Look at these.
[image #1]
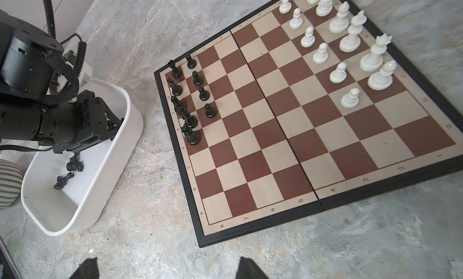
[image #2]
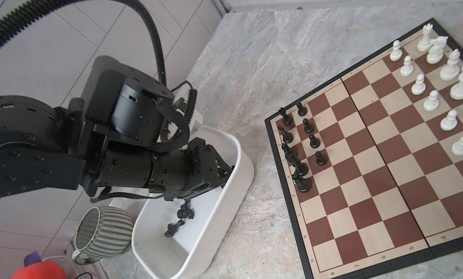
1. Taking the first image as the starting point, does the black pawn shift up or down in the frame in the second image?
Down.
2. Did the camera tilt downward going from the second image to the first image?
Yes.
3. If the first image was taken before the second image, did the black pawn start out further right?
No.
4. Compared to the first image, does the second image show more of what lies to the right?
No.
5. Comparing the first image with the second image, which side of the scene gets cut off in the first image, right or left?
Left.
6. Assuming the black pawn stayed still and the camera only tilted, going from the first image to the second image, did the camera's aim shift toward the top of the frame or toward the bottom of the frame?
Toward the top of the frame.
